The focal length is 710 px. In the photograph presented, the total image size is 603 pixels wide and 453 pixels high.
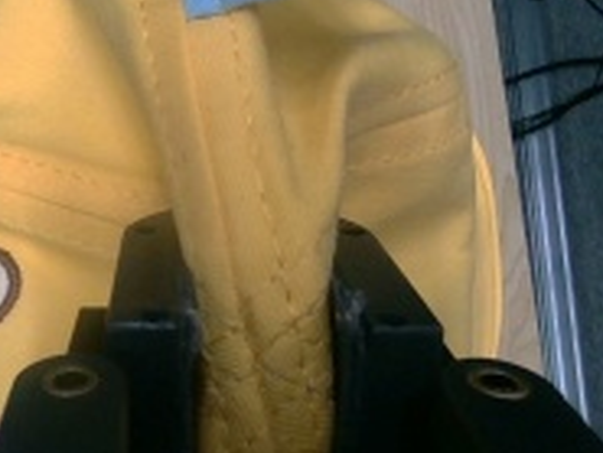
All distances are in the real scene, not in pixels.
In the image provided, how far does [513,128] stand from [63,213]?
4.579 feet

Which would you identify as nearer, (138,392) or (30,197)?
(138,392)

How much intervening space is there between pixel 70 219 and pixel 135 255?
1.7 cm

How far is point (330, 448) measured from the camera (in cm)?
8.4

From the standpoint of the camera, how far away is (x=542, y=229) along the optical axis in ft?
4.61

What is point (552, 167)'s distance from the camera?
1446mm

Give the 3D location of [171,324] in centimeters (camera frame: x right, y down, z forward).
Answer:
(-1.4, 1.0, 7.4)

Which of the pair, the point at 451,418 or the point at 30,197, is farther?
the point at 30,197

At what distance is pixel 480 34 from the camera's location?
22.68 inches

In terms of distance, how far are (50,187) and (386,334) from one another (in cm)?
5.2

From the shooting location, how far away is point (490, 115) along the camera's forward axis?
56.6 cm

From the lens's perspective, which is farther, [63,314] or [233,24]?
[63,314]

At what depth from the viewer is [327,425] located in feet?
0.28

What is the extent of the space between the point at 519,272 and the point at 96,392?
1.704 ft

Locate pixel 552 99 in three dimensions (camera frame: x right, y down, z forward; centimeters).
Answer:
(47.1, -24.4, 147.6)

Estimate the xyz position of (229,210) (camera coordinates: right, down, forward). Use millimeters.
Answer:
(-8, -2, 77)

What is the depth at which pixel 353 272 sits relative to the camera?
0.09m

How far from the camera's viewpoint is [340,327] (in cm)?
8.1

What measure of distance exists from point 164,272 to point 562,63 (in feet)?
5.06

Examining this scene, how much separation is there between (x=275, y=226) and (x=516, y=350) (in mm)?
495

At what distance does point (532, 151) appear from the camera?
4.690 ft
